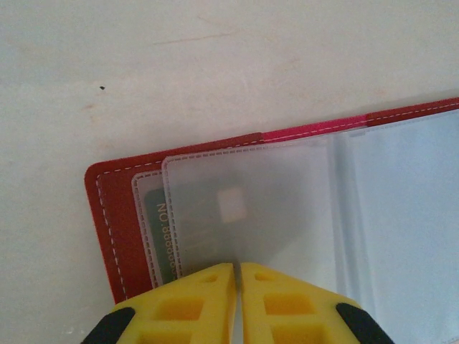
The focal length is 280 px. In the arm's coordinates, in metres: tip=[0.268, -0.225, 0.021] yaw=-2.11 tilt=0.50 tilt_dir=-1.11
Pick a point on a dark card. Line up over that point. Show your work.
Dark card: pixel (155, 229)
Spot straight below the gripper: (230, 270)
Error right in the picture ≈ -0.025 m
Error up in the picture ≈ 0.016 m
Picture right, in the arm's axes = (cos(yaw), sin(yaw)) = (cos(-2.11), sin(-2.11)) = (-0.513, -0.858)
Picture up, in the arm's axes = (-sin(yaw), cos(yaw)) = (0.858, -0.513)
Move = error right * picture right + error up * picture up = -0.025 * (-0.513, -0.858) + 0.016 * (0.858, -0.513) = (0.027, 0.013) m
Goal = tip + move = (0.268, -0.225) + (0.027, 0.013) = (0.295, -0.212) m
Length of the move = sqrt(0.027^2 + 0.013^2) = 0.030 m
Lined up already (within 0.02 m)? 0.030 >= 0.02, so no
